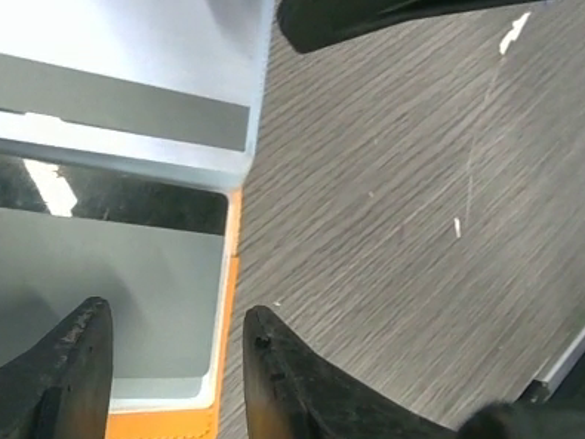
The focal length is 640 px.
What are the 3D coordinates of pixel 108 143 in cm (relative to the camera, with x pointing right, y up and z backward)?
(-4.5, 1.9, -15.4)

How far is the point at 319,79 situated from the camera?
0.22m

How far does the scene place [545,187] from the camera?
321 mm

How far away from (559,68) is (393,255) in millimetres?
138

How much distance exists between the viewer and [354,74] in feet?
0.76

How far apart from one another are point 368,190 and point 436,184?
4.0 centimetres

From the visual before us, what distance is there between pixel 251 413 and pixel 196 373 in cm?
6.5

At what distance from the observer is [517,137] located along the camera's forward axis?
0.992 feet

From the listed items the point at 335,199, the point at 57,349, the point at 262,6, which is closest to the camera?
the point at 57,349

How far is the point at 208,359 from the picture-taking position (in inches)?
7.25

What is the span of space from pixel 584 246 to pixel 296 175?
0.20m

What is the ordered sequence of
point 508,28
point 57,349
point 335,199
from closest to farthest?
1. point 57,349
2. point 335,199
3. point 508,28

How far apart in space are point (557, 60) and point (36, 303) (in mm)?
268

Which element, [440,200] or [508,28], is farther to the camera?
[508,28]

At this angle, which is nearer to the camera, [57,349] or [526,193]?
[57,349]

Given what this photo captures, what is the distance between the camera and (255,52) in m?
0.18

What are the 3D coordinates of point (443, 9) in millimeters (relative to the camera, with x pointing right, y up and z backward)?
(32, 46, -149)

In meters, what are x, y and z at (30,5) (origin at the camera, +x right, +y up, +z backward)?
(-0.059, 0.048, -0.138)

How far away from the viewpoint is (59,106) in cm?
14.4

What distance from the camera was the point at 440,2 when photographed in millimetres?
148

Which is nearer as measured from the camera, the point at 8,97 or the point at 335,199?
the point at 8,97

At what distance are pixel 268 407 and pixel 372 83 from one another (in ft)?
0.54

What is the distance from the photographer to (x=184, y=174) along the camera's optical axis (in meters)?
0.17
